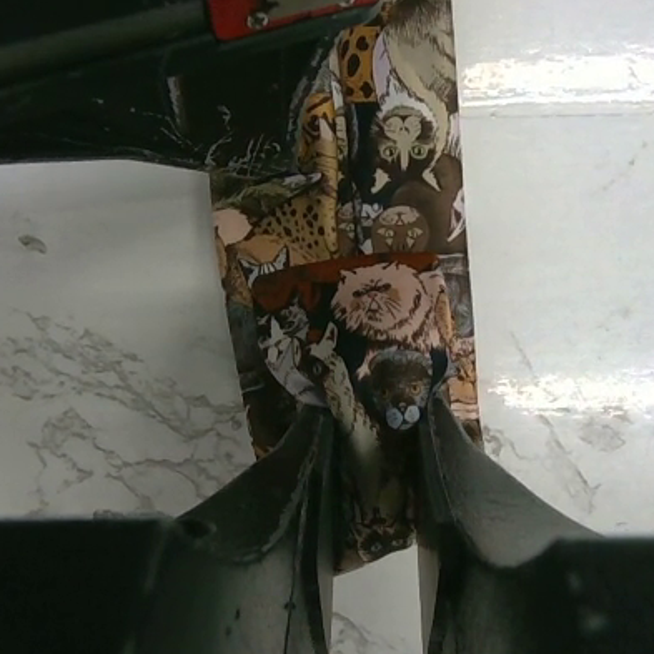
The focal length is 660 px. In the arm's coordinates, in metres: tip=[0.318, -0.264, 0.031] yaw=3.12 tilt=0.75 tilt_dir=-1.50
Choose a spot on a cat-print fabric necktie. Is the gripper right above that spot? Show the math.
Cat-print fabric necktie: pixel (385, 292)
Where the gripper would land: (378, 400)
Offset right in the picture ≈ 0.003 m
Offset up in the picture ≈ 0.026 m
Picture right, in the arm's axes = (cos(yaw), sin(yaw)) = (cos(3.12), sin(3.12)) = (-1.000, 0.022)
Picture up, in the arm's axes = (-sin(yaw), cos(yaw)) = (-0.022, -1.000)
Move = offset right · picture right + offset up · picture up = 0.003 · (-1.000, 0.022) + 0.026 · (-0.022, -1.000) = (-0.004, -0.026) m
Goal = tip + move = (0.318, -0.264) + (-0.004, -0.026) = (0.314, -0.290) m
Distance to move = √((-0.004)² + (-0.026)²) = 0.026 m
Lined up (within 0.02 m)? 0.026 ≥ 0.02, so no
